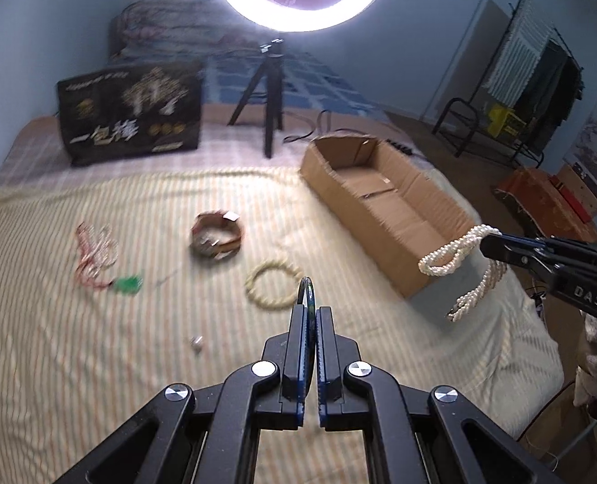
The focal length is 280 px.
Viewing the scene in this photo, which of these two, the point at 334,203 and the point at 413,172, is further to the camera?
the point at 413,172

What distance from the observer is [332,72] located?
1.134 m

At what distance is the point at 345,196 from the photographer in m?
0.347

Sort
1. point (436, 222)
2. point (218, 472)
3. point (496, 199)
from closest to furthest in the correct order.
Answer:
point (218, 472) → point (436, 222) → point (496, 199)

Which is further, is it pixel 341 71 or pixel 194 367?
pixel 341 71

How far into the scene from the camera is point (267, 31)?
911 mm

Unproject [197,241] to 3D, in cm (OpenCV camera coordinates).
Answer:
(-11.0, -0.1, 29.0)

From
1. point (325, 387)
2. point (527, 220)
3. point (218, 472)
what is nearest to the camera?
point (218, 472)

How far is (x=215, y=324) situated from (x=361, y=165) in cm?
39.2

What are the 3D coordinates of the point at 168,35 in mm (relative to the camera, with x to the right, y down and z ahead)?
(-518, -808, 781)

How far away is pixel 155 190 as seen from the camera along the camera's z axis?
33.9 centimetres

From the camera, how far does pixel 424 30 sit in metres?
1.419

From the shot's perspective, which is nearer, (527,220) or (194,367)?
(194,367)

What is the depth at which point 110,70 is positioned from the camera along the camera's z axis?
270 millimetres

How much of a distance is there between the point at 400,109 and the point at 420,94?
224 mm

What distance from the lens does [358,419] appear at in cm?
6.5

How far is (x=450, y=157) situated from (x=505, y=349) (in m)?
1.741

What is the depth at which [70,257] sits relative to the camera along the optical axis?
240mm

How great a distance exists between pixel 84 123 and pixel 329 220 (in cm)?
40.4

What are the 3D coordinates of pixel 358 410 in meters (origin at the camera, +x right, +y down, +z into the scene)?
(0.016, 0.046, 0.065)

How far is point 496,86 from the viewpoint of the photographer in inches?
55.71

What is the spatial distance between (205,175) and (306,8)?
305 mm

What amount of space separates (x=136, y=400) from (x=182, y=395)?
0.616ft
